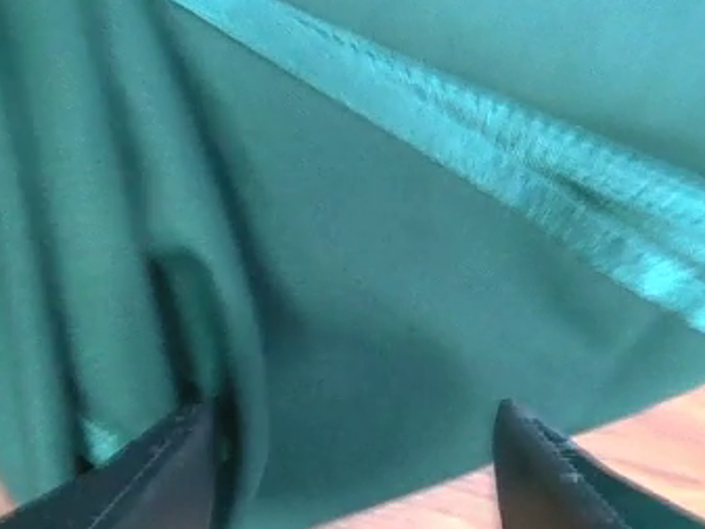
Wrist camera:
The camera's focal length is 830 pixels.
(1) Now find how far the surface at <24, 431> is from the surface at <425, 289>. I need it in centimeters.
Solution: about 8.3 centimeters
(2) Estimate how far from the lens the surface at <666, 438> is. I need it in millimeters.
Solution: about 199 millimeters
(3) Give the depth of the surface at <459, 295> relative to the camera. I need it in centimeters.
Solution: about 16.8 centimeters
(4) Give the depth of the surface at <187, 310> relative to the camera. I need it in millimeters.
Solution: about 152 millimeters
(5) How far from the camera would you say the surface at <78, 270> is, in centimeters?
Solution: about 14.3 centimeters
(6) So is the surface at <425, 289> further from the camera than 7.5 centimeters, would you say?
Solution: yes
